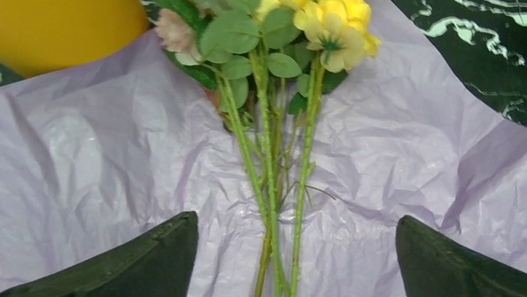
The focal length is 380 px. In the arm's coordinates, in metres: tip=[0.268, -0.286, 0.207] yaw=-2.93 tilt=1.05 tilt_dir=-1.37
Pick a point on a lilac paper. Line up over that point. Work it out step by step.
Lilac paper: at (93, 150)
Spot straight below the gripper: (292, 234)
Gap right in the picture: about -0.158 m
Gap up in the picture: about 0.063 m
Picture right, in the arm's axes = (cos(yaw), sin(yaw)) = (cos(-2.93), sin(-2.93)) = (-0.978, -0.210)
Picture up, in the arm's axes = (-sin(yaw), cos(yaw)) = (0.210, -0.978)
Move = gap right * picture right + gap up * picture up = -0.158 * (-0.978, -0.210) + 0.063 * (0.210, -0.978) = (0.168, -0.028) m
New position = tip + move = (0.268, -0.286) + (0.168, -0.028) = (0.436, -0.314) m
Distance to move = sqrt(0.168^2 + (-0.028)^2) = 0.170 m
Lined up before moving (within 0.02 m)? 0.170 >= 0.02, so no
